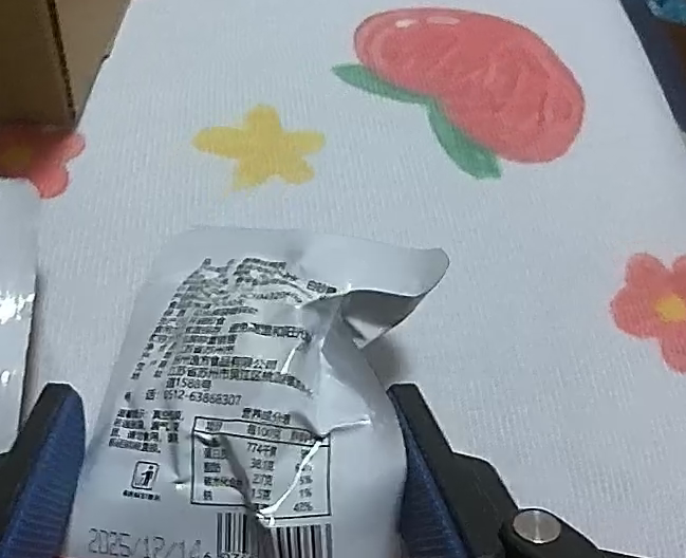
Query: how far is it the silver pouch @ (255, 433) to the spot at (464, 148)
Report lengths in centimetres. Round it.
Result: 11cm
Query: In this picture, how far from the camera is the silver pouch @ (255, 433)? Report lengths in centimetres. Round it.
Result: 10cm
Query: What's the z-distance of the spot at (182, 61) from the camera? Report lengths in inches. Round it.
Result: 7in
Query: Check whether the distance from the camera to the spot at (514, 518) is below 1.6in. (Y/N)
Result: N
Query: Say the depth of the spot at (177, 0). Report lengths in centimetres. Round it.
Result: 20cm
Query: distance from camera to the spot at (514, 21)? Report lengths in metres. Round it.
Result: 0.22m
